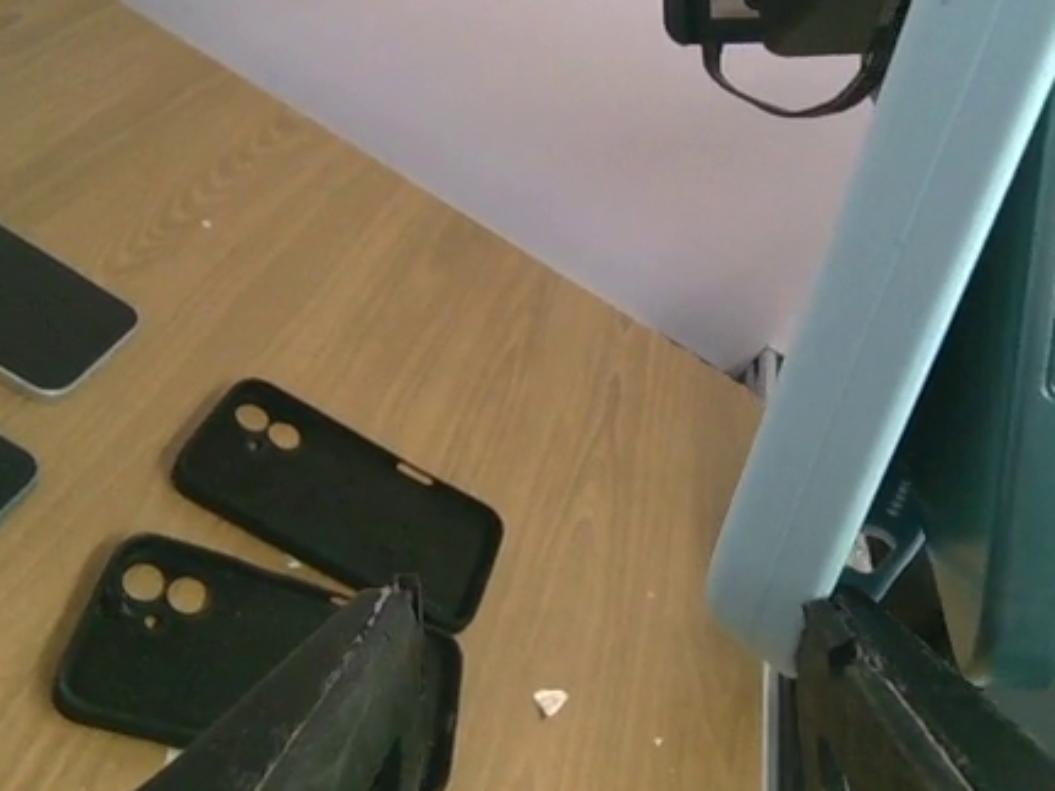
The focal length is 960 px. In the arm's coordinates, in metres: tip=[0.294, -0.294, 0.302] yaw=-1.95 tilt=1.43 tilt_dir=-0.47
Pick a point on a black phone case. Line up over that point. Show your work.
Black phone case: pixel (334, 498)
Where the gripper would land: below the image
Offset right in the image ≈ 0.023 m
Offset up in the image ≈ 0.256 m
Image right, in the arm's axes = (cos(yaw), sin(yaw)) = (cos(-1.95), sin(-1.95)) = (-0.370, -0.929)
Image up, in the arm's axes = (-sin(yaw), cos(yaw)) = (0.929, -0.370)
Move = offset right * image right + offset up * image up = 0.023 * (-0.370, -0.929) + 0.256 * (0.929, -0.370) = (0.229, -0.116) m
Target = tip + move = (0.294, -0.294) + (0.229, -0.116) = (0.523, -0.410) m
Distance to move = sqrt(0.229^2 + (-0.116)^2) = 0.257 m
Already lined up (within 0.02 m)? 0.257 >= 0.02, so no
